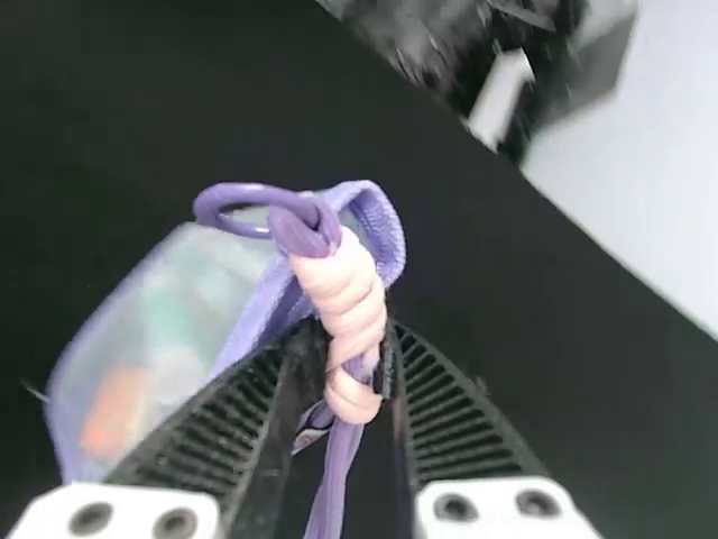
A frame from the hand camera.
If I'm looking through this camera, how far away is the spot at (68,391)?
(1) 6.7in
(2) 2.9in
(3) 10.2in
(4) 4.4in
3
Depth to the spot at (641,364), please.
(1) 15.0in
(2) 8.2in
1
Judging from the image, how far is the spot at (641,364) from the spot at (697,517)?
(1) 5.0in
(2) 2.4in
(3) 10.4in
1
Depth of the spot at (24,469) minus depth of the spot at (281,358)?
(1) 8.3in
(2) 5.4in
2
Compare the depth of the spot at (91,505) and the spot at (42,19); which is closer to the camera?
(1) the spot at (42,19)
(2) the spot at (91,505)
2
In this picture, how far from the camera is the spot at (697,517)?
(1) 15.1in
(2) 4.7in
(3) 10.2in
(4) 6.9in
1
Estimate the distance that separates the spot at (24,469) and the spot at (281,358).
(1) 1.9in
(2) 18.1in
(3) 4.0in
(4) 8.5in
4
